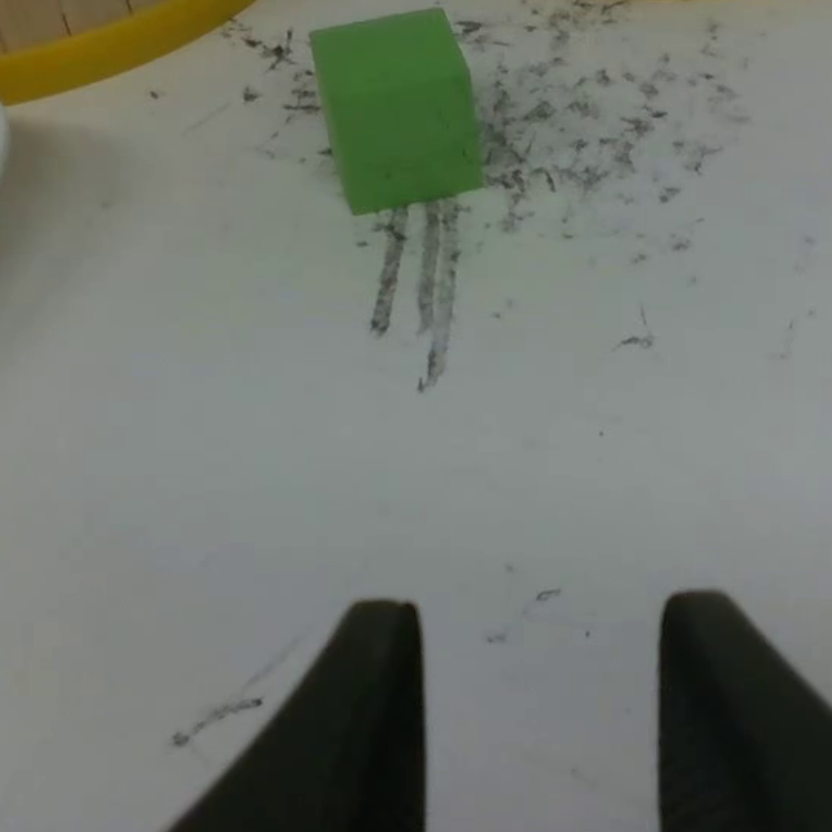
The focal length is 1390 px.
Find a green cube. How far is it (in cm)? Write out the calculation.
Location: (393, 75)
Opposite edges: (381, 18), (418, 200)
Size in pixels = √((418 - 381)² + (200 - 18)²) = 186 px
Actual size ≈ 4.6 cm
Depth = focal length × actual size / size in pixels = 1390 × 4.6 / 186 = 34.4 cm
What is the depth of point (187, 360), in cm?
31.6
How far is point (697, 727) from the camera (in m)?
0.097
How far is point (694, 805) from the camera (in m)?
0.100
